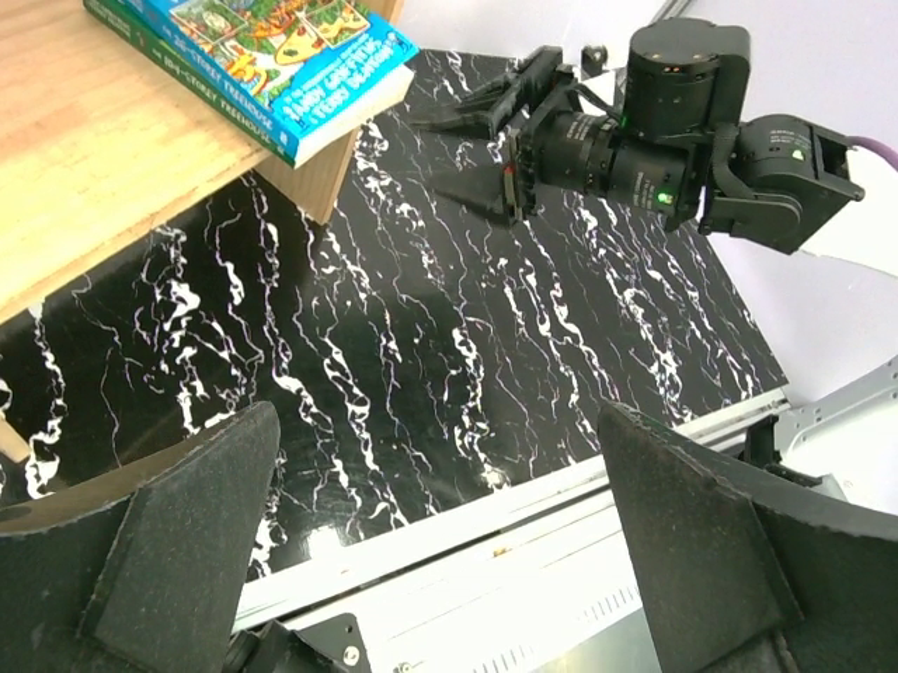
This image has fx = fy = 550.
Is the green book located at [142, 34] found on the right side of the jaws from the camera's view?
no

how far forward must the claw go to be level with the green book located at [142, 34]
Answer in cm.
about 34.5 cm

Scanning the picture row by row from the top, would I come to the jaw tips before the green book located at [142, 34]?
no

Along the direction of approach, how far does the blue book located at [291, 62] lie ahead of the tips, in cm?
about 33.4 cm

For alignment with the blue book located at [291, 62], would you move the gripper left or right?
left

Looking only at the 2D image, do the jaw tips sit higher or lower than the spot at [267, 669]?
higher

